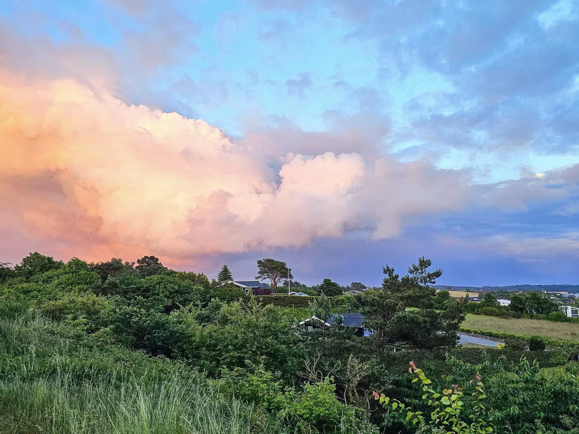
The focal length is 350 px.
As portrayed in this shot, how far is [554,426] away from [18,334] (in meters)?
11.7

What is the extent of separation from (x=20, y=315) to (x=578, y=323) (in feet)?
148

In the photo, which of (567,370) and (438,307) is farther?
(438,307)

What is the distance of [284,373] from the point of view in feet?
35.8

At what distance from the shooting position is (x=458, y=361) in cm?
728

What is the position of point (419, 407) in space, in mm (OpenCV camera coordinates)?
(3851, 5684, 10485)

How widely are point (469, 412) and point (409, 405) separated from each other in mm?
5558

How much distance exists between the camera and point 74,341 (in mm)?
8474

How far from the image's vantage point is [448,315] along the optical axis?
14.1 metres

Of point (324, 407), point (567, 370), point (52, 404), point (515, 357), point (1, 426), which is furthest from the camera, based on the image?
point (515, 357)

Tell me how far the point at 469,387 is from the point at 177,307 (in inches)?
785

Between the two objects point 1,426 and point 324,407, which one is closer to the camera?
point 1,426

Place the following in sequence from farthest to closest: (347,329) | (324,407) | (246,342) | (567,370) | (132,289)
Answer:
(132,289)
(347,329)
(246,342)
(567,370)
(324,407)

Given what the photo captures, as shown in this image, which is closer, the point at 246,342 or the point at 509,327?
the point at 246,342

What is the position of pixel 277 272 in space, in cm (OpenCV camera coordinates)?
(-232, 1042, 6451)

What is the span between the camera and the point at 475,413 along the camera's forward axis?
4.88m

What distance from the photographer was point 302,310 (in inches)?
1320

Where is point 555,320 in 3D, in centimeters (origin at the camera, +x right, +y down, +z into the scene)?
(2780, 1087, 3735)

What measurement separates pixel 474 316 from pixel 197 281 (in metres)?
34.0

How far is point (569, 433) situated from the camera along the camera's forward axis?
616cm

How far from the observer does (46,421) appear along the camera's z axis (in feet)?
12.5

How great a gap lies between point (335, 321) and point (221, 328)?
16.4 feet

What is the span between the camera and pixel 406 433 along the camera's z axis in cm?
1071
